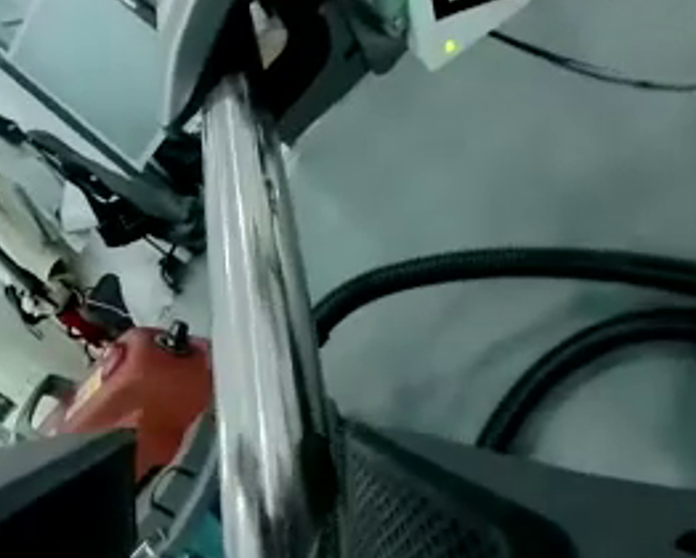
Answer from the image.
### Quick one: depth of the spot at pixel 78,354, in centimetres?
278.6 centimetres.

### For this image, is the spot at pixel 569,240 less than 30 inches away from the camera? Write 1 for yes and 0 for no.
1

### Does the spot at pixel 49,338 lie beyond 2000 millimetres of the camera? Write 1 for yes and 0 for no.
1

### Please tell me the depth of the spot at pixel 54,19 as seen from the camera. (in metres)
1.803 metres.

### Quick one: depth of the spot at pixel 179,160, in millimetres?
2789 millimetres.

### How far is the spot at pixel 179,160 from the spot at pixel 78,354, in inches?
71.4 inches.

